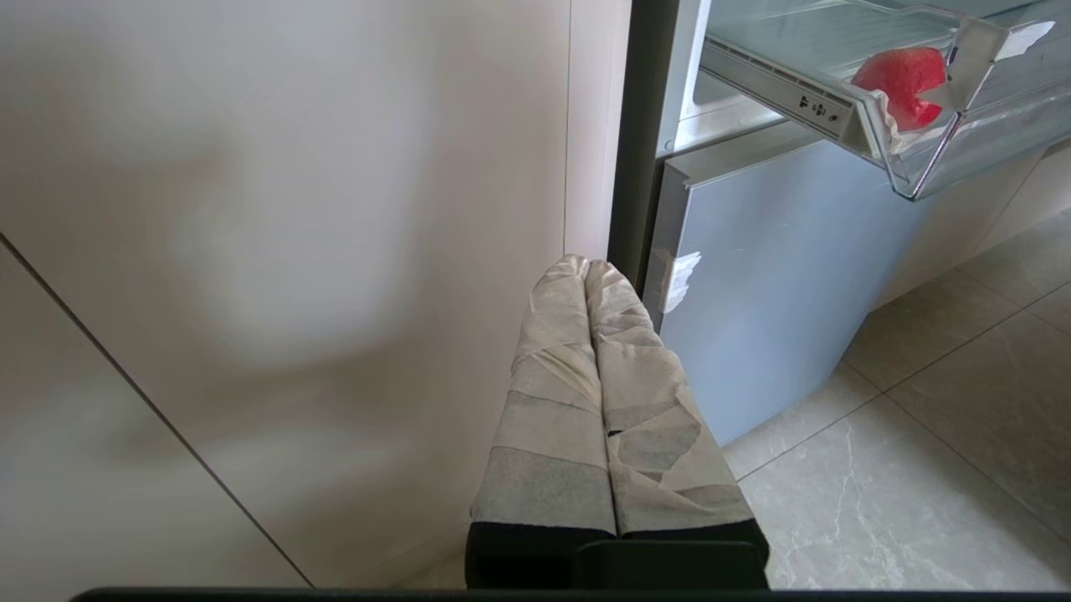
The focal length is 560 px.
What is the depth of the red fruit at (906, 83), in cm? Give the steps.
Real size ≈ 5.9 cm
Edges: (888, 102), (939, 51)
Size in the image = √((939 − 888)² + (102 − 51)²) = 72 px
Distance = focal length × real size ÷ size in the image = 560 × 5.9 ÷ 72 = 45.9 cm
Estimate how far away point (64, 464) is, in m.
0.534
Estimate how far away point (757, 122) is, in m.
0.657
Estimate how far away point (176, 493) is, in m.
0.627
